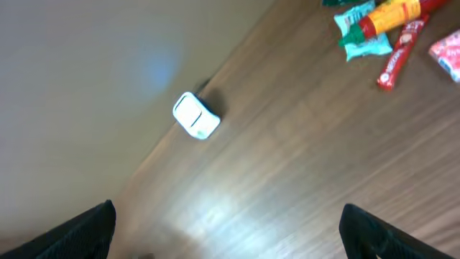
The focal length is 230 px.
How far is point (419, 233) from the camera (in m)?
0.388
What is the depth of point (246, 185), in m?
0.612
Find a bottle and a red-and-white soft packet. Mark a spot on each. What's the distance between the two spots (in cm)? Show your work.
Bottle: at (398, 11), depth ~ 43.5 cm
Red-and-white soft packet: at (412, 28), depth ~ 44.7 cm
Gap in the image plane ~ 4.5 cm
Depth gap = 44.7 - 43.5 = 1.2 cm
Distance = sqrt(gap in the image plane**2 + depth gap**2) = sqrt(4.5**2 + 1.2**2) = 4.7 cm
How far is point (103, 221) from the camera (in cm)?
8.6
